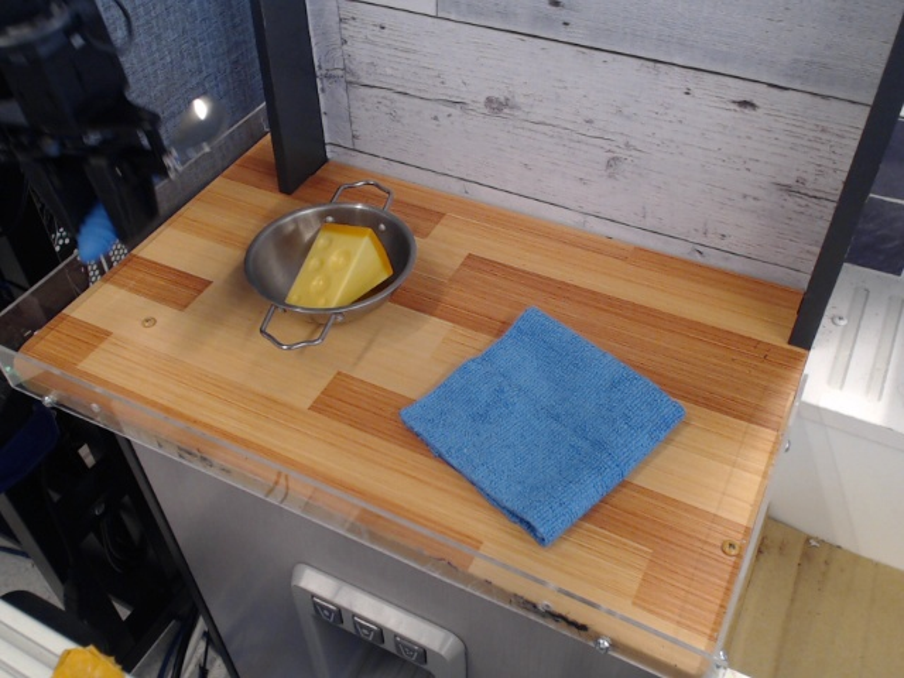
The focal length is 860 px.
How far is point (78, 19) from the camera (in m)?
0.383
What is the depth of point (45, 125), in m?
0.394
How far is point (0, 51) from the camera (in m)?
0.359
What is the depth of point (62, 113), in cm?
38.6
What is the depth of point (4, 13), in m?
0.357
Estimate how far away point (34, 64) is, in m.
0.370
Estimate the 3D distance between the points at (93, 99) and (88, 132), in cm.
1.9
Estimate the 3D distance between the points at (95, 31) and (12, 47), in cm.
4.5
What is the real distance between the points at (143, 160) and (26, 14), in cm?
7.5
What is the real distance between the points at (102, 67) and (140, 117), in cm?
3.6
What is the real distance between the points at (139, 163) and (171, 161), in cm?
1.5
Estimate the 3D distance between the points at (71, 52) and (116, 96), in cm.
3.0
